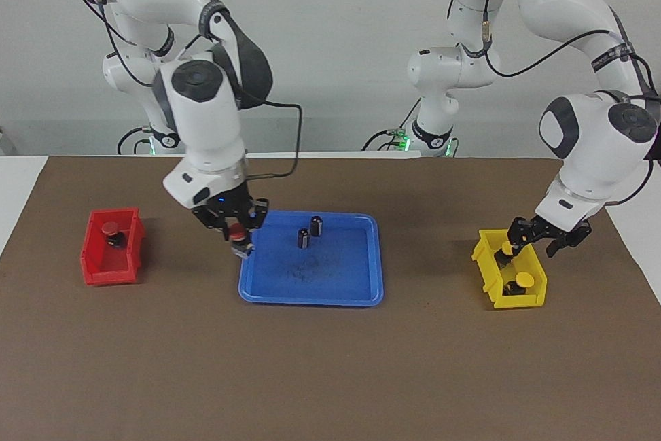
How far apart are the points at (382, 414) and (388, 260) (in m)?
0.367
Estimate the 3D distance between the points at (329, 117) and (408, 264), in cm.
107.2
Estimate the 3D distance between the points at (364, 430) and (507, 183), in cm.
81.0
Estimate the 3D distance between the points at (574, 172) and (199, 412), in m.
0.802
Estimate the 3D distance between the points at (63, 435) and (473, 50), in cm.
126.4
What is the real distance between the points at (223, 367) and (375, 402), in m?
0.322
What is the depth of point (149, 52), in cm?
107.3
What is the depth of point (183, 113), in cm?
53.5
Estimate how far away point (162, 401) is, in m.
0.838
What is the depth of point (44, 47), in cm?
157.4
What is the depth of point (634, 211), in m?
1.157
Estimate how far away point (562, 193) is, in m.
0.706
